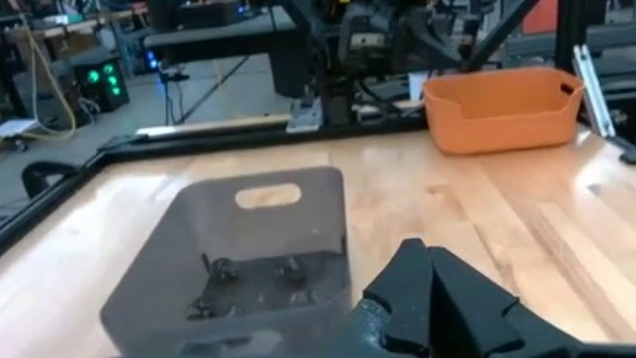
> Pixel (x=553, y=235) vs pixel (x=462, y=297): how much deeper into the scene is the first? A rough figure will do. Spell it out.
three hundred thirty-six millimetres
> Of pixel (x=277, y=136) and pixel (x=226, y=261), which is a longer way from the camera?
pixel (x=277, y=136)
> Distance of pixel (x=51, y=195) from the lens? A rough figure will do. Spell it out.
six hundred fifty-one millimetres
> please estimate depth for pixel (x=112, y=328)
A rough figure will do. Spell it out.
two hundred sixty-nine millimetres
